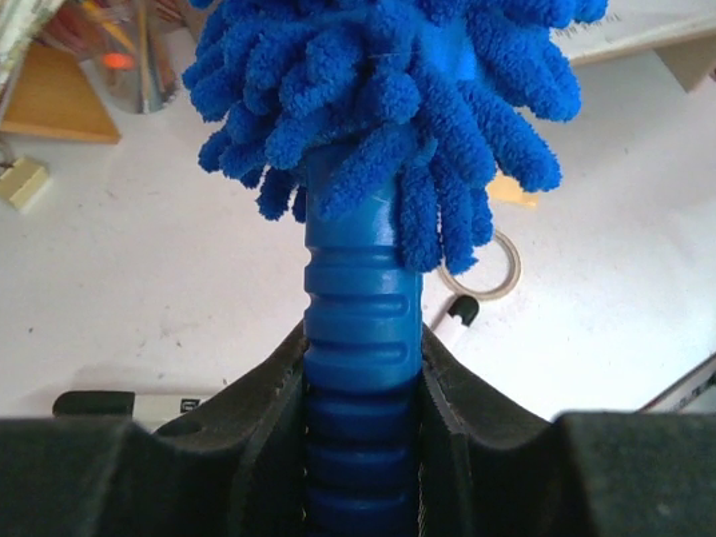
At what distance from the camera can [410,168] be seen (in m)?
0.100

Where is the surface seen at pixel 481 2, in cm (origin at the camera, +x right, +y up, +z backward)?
(2.2, 4.8, -9.3)

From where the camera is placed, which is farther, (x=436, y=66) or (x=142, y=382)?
(x=142, y=382)

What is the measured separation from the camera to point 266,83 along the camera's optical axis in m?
0.095

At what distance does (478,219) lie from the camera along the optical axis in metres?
0.105

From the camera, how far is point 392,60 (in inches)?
3.56

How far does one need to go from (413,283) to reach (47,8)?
43.5cm

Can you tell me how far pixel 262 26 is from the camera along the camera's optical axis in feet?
0.328

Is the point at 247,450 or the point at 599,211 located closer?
the point at 247,450

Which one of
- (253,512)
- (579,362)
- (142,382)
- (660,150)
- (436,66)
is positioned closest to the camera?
(253,512)

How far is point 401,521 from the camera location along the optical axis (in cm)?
10.4

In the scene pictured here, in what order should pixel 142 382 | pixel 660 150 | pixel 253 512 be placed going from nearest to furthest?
pixel 253 512, pixel 142 382, pixel 660 150

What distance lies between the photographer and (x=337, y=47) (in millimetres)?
89

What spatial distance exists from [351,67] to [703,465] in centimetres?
7.9

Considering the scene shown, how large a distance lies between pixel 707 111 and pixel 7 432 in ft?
2.865

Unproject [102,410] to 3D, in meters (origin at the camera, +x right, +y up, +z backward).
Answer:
(-0.216, -0.120, -0.444)

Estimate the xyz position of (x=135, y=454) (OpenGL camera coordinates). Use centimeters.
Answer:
(-1.7, -1.4, -3.9)

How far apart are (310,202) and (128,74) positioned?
0.592 meters

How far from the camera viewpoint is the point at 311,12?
0.099 metres

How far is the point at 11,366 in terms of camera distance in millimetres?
508

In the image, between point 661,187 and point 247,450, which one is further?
point 661,187

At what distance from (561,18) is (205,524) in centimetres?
9.4

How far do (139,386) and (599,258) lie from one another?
0.514 meters
